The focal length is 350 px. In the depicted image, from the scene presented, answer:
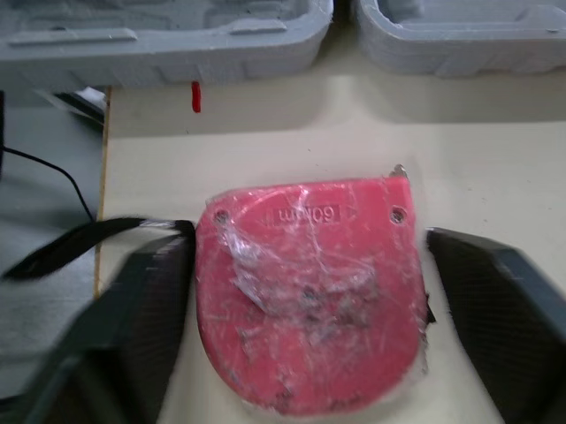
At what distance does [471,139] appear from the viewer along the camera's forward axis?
108mm

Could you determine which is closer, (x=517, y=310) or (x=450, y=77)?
(x=517, y=310)

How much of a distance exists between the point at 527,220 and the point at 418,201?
0.108 ft

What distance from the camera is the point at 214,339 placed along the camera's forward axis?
0.082 metres

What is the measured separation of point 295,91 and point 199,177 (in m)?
0.042

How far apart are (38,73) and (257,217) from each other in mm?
77

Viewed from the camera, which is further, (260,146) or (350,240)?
(260,146)

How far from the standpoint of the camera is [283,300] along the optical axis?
0.085 m

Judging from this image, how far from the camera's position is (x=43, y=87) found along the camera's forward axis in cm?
10.5

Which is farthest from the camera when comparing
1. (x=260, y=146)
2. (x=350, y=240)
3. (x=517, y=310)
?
(x=260, y=146)

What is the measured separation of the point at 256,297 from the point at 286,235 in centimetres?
1.7

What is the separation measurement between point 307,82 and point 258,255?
6.2 centimetres

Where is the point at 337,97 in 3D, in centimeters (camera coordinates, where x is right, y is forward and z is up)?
(1.7, 11.3, 3.8)

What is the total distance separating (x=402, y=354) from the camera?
0.081 meters

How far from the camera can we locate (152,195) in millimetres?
105

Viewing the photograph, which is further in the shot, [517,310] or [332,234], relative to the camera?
[332,234]

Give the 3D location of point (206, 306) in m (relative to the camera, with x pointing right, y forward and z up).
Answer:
(-0.019, 0.084, -0.023)

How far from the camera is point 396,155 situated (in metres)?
0.108

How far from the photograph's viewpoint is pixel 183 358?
0.301 feet

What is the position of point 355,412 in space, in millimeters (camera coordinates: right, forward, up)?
(18, 86, -50)

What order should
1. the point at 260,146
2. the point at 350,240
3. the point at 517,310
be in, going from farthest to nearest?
the point at 260,146, the point at 350,240, the point at 517,310

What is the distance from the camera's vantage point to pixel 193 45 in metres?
0.093

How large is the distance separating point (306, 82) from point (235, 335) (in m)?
0.082
